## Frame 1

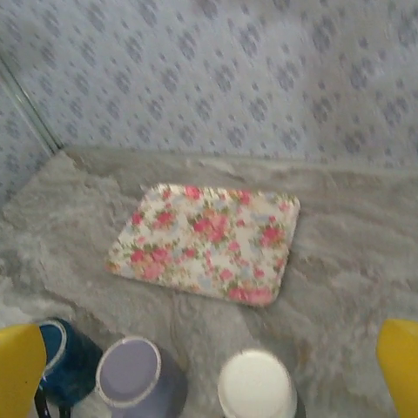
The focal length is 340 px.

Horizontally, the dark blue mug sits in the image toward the left.
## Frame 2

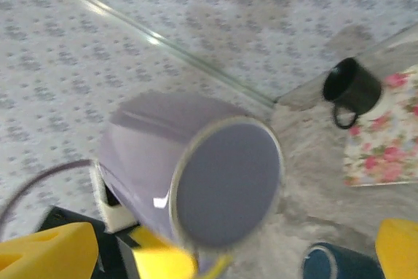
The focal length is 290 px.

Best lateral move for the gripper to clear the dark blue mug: left.
